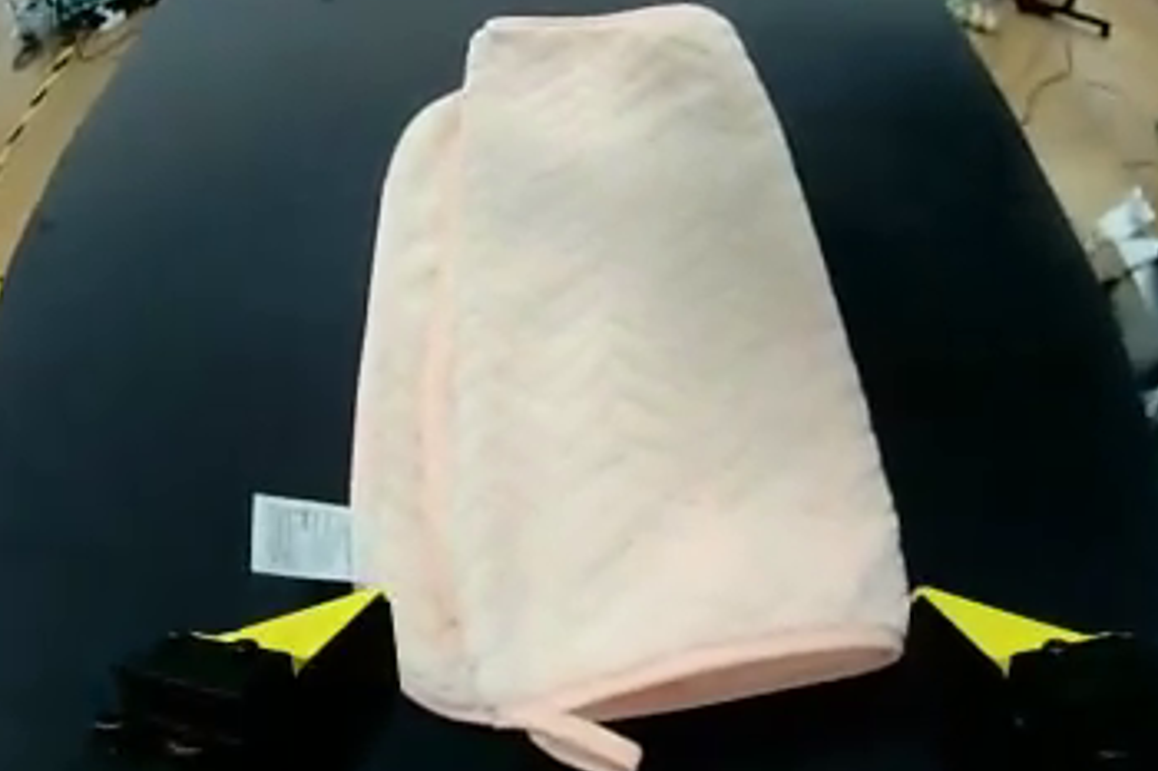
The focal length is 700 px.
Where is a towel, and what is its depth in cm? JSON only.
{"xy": [623, 501], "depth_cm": 23.0}
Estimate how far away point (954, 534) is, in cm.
26.6
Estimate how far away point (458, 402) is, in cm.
26.1
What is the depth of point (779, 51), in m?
0.428
